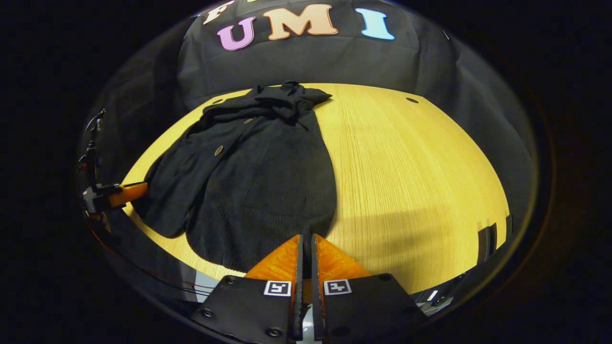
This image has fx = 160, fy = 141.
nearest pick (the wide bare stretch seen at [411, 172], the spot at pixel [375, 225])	The spot at pixel [375, 225]
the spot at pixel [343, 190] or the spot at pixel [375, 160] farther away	The spot at pixel [375, 160]
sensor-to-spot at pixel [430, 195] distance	0.161 m
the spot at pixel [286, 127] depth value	0.259 m
